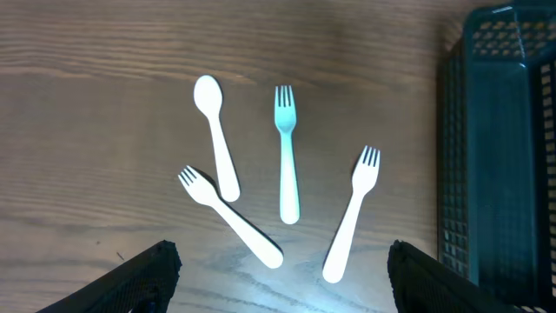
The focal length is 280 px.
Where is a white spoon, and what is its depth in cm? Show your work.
Pixel: (207, 92)
Endpoints: (202, 75), (234, 200)
Span in pixels = sqrt((234 - 202)**2 + (200 - 75)**2) = 129 px
Actual span ~ 16.0 cm
Depth = focal length * actual span / span in pixels = 280 * 16.0 / 129 = 34.7 cm
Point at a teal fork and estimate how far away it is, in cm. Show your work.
Pixel: (284, 103)
Endpoints: (284, 86), (289, 223)
Span in pixels = sqrt((289 - 284)**2 + (223 - 86)**2) = 137 px
Actual span ~ 16.3 cm
Depth = focal length * actual span / span in pixels = 280 * 16.3 / 137 = 33.3 cm
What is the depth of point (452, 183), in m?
0.282
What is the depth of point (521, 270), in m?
0.303
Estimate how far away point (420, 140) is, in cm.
32.7
